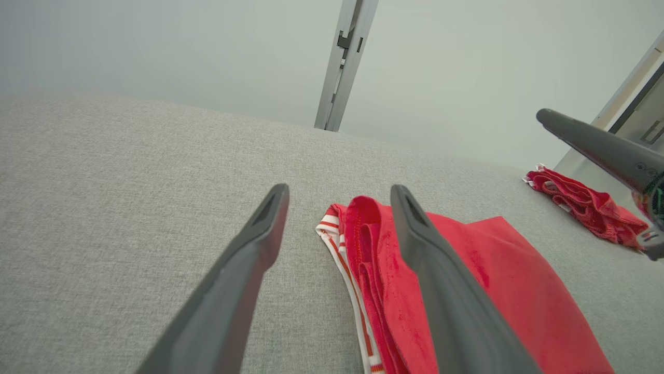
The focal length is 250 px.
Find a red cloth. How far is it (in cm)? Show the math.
Pixel: (589, 204)
Opposite edges: (578, 219), (598, 191)
Span in pixels = sqrt((598 - 578)**2 + (219 - 191)**2) = 34 px
Physical span ~ 5.2 cm
Distance = focal length * physical span / span in pixels = 250 * 5.2 / 34 = 38.2 cm
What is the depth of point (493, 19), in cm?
64.5
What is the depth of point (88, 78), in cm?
57.2
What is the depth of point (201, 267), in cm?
18.1
